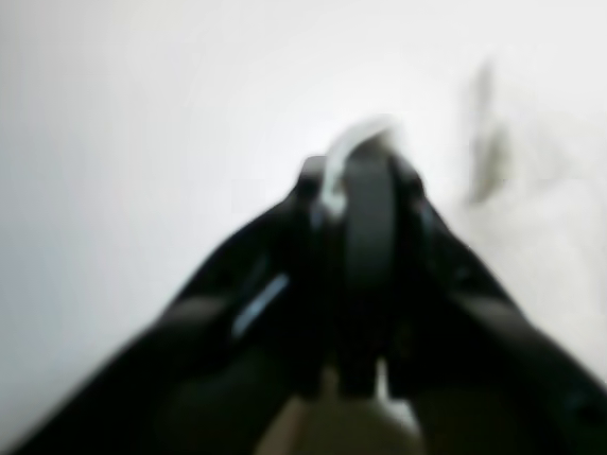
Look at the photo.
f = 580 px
Measured from the camera, the spot at (x=190, y=238) is 257mm away.
In the comparison between the spot at (x=559, y=380) and the spot at (x=49, y=290), the closer to the camera is the spot at (x=559, y=380).
The spot at (x=49, y=290) lies at a distance from the spot at (x=416, y=124) of about 200mm.
Depth-wise, of the spot at (x=453, y=390) and the spot at (x=306, y=60), the nearer is the spot at (x=453, y=390).
From where the picture was taken, the spot at (x=416, y=124) is about 317mm away.
The distance from the camera to the spot at (x=226, y=2) comes out to 304mm.
As the crow flies, the spot at (x=226, y=2) to the spot at (x=190, y=238) is 131mm.
distance from the spot at (x=306, y=60) to the spot at (x=453, y=390) is roughly 254mm
